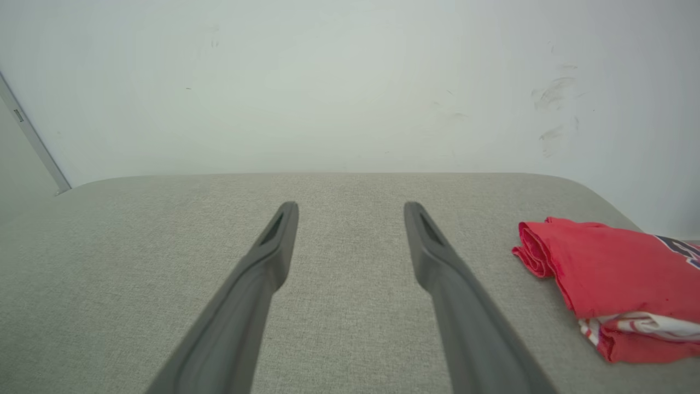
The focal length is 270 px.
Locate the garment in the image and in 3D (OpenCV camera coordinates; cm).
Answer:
[601, 273], at (23.0, 7.4, 23.4)

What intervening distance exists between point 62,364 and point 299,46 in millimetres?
619

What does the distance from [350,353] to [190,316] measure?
6.51 inches

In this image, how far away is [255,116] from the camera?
0.672 metres

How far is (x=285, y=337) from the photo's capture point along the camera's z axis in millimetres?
240

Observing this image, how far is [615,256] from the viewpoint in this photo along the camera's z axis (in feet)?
0.811

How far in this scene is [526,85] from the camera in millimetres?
556

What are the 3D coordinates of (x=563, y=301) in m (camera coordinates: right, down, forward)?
(0.209, 0.106, 0.252)

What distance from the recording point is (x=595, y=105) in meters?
0.552

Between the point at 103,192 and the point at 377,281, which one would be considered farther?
the point at 103,192

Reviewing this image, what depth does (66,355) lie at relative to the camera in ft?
0.774

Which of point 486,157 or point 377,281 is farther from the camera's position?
point 486,157

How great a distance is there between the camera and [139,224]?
407mm

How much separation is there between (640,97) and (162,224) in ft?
3.092

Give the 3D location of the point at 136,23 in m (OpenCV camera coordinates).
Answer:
(-0.497, -0.397, 0.599)

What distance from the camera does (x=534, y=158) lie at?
0.628 m

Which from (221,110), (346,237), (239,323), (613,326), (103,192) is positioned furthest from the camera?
(221,110)

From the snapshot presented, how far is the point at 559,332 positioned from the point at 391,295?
0.150 m
